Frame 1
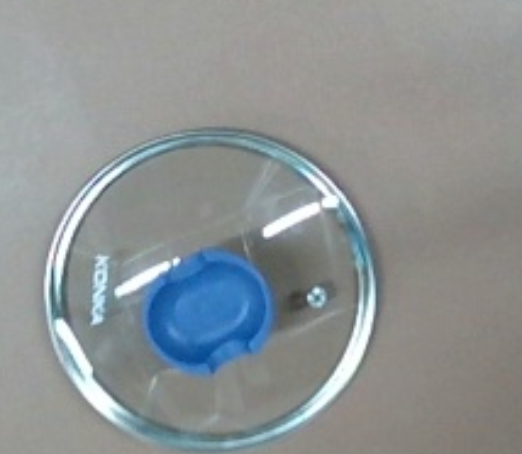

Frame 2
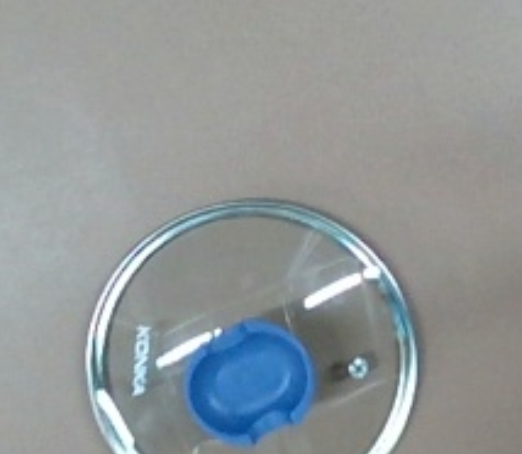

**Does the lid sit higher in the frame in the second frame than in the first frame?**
no

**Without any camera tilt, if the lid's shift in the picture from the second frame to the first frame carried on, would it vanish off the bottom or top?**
top

